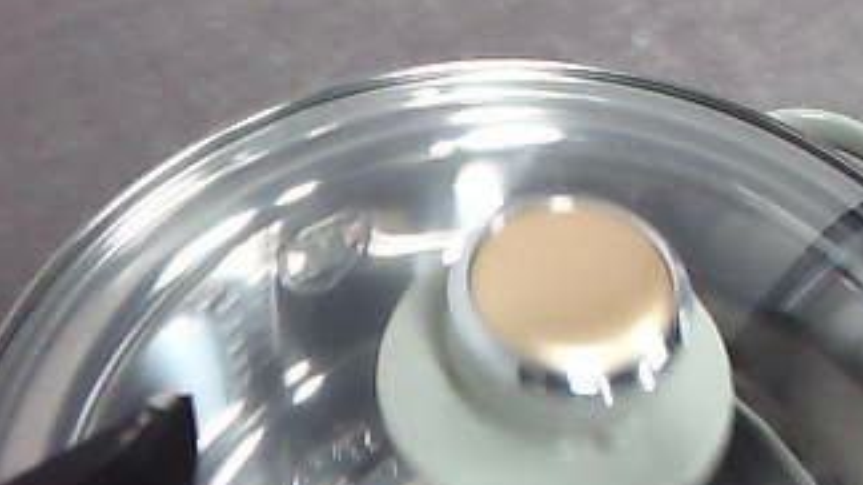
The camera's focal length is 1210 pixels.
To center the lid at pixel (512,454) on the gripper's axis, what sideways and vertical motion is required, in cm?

2 cm to the left and 6 cm down in the tool frame.

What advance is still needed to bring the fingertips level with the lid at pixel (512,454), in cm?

8 cm in the pointing direction.

